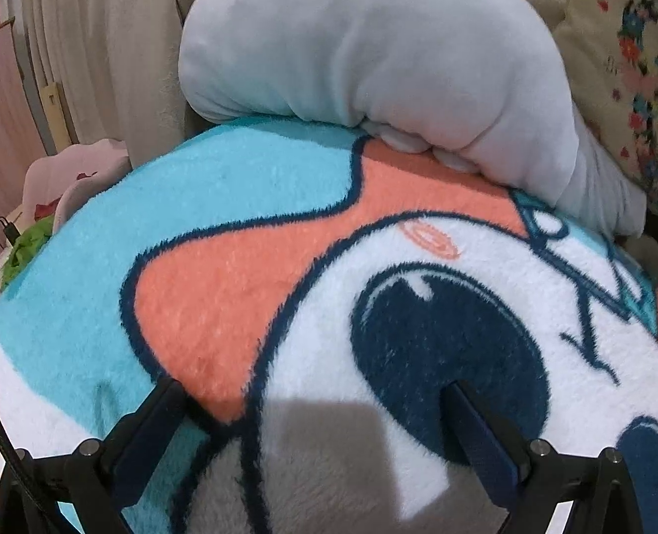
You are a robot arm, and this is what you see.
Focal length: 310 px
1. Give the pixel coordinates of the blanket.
(268, 305)
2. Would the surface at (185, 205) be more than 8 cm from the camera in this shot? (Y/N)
Y
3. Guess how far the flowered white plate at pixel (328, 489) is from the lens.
not in this picture
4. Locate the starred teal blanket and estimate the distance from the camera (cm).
not in frame
